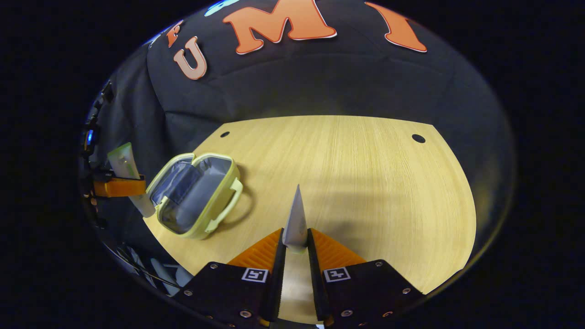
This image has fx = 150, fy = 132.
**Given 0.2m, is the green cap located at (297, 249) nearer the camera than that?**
Yes

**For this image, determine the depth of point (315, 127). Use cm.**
56.2cm

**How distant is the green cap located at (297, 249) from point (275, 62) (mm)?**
605mm

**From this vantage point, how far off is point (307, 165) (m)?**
0.426m

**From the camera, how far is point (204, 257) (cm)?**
26.1cm

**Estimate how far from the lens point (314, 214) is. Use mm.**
310mm

